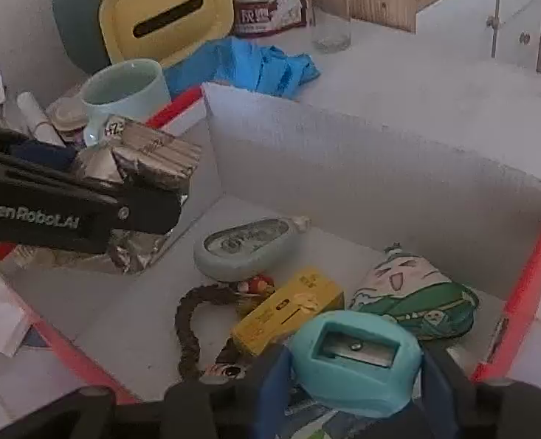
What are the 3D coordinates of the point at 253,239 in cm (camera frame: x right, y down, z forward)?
(-1.2, 1.4, 39.5)

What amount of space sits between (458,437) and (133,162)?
18.3 cm

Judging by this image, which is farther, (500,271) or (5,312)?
(5,312)

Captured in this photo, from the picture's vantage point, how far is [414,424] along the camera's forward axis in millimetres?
247

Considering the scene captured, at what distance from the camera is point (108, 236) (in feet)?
0.603

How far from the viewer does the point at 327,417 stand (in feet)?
0.830

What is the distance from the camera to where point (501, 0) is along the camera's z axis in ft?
2.842

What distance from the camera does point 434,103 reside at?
54.2 cm

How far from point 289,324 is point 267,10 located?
1.606 ft

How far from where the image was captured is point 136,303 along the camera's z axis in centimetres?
40.9

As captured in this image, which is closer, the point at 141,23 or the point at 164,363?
the point at 164,363

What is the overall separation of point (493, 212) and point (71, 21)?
526 mm

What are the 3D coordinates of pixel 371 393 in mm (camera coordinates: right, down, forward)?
(25, 44, 133)

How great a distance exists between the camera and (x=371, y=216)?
0.387m

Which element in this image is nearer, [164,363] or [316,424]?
[316,424]

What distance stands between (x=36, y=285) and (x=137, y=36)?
1.143 feet

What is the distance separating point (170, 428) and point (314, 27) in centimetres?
62.5

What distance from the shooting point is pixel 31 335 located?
0.404 m

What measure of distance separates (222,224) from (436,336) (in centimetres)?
20.7

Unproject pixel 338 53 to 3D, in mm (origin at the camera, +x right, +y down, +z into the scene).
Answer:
(79, -204, 651)

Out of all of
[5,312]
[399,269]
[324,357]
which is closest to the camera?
[324,357]

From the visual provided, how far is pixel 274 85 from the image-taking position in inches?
22.54

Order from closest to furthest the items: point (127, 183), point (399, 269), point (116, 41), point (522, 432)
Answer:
point (522, 432), point (127, 183), point (399, 269), point (116, 41)
